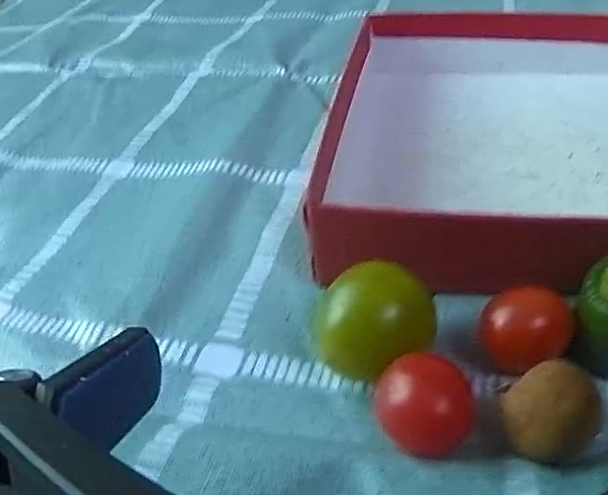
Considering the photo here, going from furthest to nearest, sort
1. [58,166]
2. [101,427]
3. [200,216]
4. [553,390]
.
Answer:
1. [58,166]
2. [200,216]
3. [553,390]
4. [101,427]

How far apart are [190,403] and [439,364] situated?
72 mm

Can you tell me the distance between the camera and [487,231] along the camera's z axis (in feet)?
0.677

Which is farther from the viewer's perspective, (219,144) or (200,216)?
(219,144)

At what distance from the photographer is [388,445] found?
17.6 cm

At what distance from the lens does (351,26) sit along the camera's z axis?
44.0cm

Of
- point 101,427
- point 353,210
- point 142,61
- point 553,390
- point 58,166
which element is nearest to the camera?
point 101,427

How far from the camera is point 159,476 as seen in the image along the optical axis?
0.563 ft

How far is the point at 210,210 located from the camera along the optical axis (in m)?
0.279

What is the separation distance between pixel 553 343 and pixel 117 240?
169mm

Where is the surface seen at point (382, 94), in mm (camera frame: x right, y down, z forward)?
(40, -79, 348)

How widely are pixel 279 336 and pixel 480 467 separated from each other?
7.9cm

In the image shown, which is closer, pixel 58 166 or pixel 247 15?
pixel 58 166

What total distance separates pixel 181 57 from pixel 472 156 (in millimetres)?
211

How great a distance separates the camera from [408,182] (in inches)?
11.07

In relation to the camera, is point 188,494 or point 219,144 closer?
point 188,494

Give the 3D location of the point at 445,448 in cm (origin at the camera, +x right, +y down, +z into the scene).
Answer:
(3.5, 5.2, 16.8)

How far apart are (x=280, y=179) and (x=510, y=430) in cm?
16.1

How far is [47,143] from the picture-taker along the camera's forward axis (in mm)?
340

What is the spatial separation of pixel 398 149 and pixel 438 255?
9.8 cm

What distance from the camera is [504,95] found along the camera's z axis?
1.098 ft

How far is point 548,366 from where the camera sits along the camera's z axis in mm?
168

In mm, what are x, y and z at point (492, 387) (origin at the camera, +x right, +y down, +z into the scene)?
(53, 41, 191)
